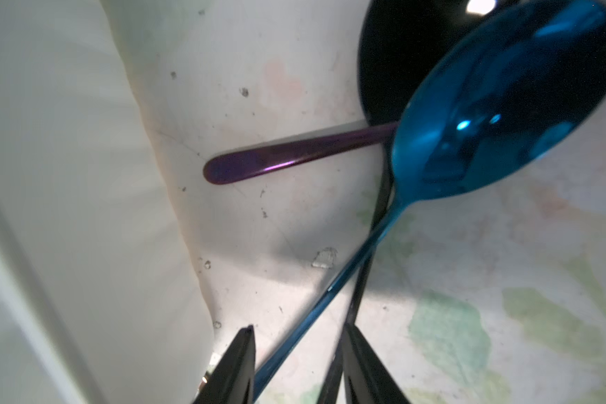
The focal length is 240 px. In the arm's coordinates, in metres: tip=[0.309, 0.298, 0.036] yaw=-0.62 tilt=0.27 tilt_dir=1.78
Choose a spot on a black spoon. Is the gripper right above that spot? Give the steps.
Black spoon: at (407, 49)
Where the gripper would land: (300, 297)
Error right in the image ≈ 0.036 m
Error up in the image ≈ 0.098 m
Image right, in the arm's axes = (cos(yaw), sin(yaw)) = (cos(-0.62), sin(-0.62)) = (0.814, -0.581)
Image up, in the arm's axes = (-sin(yaw), cos(yaw)) = (0.581, 0.814)
Move = error right · image right + error up · image up = 0.036 · (0.814, -0.581) + 0.098 · (0.581, 0.814) = (0.086, 0.059) m
Goal = tip + move = (0.309, 0.298) + (0.086, 0.059) = (0.395, 0.357) m
Length of the move = √(0.086² + 0.059²) = 0.104 m
Lined up (within 0.02 m)? 0.104 ≥ 0.02, so no
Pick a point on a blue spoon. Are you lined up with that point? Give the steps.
Blue spoon: at (498, 94)
Where the gripper would land: (300, 297)
Error right in the image ≈ 0.054 m
Error up in the image ≈ 0.083 m
Image right, in the arm's axes = (cos(yaw), sin(yaw)) = (cos(-0.62), sin(-0.62)) = (0.814, -0.581)
Image up, in the arm's axes = (-sin(yaw), cos(yaw)) = (0.581, 0.814)
Move = error right · image right + error up · image up = 0.054 · (0.814, -0.581) + 0.083 · (0.581, 0.814) = (0.092, 0.036) m
Goal = tip + move = (0.309, 0.298) + (0.092, 0.036) = (0.401, 0.334) m
Length of the move = √(0.092² + 0.036²) = 0.099 m
Lined up (within 0.02 m)? 0.099 ≥ 0.02, so no
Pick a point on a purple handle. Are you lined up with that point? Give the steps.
Purple handle: at (281, 158)
Where the gripper would land: (300, 297)
Error right in the image ≈ -0.007 m
Error up in the image ≈ 0.064 m
Image right, in the arm's axes = (cos(yaw), sin(yaw)) = (cos(-0.62), sin(-0.62)) = (0.814, -0.581)
Image up, in the arm's axes = (-sin(yaw), cos(yaw)) = (0.581, 0.814)
Move = error right · image right + error up · image up = -0.007 · (0.814, -0.581) + 0.064 · (0.581, 0.814) = (0.031, 0.056) m
Goal = tip + move = (0.309, 0.298) + (0.031, 0.056) = (0.340, 0.354) m
Length of the move = √(0.031² + 0.056²) = 0.064 m
Lined up (within 0.02 m)? 0.064 ≥ 0.02, so no
